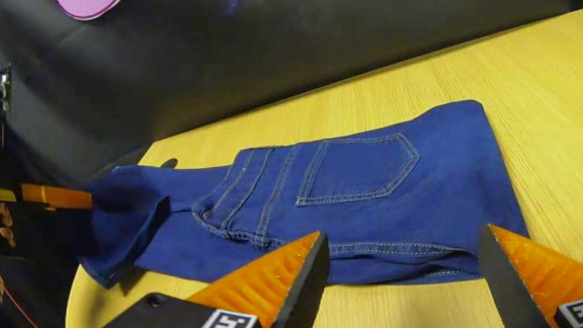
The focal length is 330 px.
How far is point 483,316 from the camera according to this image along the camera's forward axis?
19.3 cm

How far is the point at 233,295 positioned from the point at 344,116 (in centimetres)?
41.9

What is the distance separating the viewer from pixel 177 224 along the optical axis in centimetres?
43.8

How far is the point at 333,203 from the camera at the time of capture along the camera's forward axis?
34.2 centimetres

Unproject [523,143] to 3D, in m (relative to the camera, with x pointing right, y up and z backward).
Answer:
(0.246, 0.015, -0.282)

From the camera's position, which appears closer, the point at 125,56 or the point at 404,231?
the point at 404,231

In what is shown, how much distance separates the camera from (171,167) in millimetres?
634

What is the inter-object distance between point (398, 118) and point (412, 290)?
10.80 inches

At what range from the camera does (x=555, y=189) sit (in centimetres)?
22.5

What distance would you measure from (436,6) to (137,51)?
0.593 metres

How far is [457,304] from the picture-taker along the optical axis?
0.696 ft

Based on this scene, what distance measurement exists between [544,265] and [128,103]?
786 millimetres

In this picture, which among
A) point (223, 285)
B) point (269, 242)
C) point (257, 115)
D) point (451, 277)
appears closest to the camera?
point (223, 285)

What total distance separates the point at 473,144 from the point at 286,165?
235 millimetres

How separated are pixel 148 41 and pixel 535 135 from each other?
0.668m

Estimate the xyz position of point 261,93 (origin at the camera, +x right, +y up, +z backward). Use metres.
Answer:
(-0.063, 0.154, -0.630)

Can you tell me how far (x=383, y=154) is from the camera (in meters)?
0.374

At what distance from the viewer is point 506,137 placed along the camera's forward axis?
302 mm

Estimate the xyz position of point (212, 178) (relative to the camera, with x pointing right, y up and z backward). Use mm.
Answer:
(-122, -29, -485)

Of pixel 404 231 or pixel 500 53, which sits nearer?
pixel 404 231

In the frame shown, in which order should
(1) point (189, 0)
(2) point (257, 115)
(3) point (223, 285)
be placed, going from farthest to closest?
(2) point (257, 115) > (1) point (189, 0) > (3) point (223, 285)

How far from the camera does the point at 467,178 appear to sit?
0.894ft
